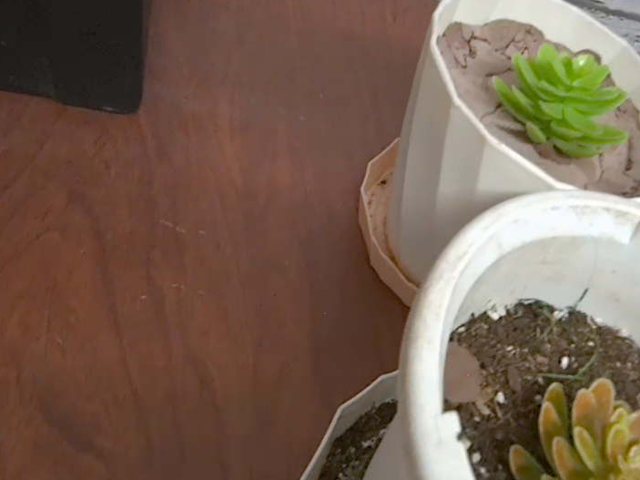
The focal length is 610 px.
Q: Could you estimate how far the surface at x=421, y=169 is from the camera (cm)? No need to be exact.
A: 28 centimetres.
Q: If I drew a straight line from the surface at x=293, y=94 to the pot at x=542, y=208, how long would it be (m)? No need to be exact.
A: 0.25 metres.
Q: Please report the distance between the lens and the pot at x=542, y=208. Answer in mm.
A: 196 millimetres.
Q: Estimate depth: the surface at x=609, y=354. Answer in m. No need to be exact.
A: 0.22 metres.
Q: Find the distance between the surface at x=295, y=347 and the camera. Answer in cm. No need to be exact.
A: 31 centimetres.
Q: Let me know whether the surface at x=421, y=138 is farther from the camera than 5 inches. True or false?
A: True.
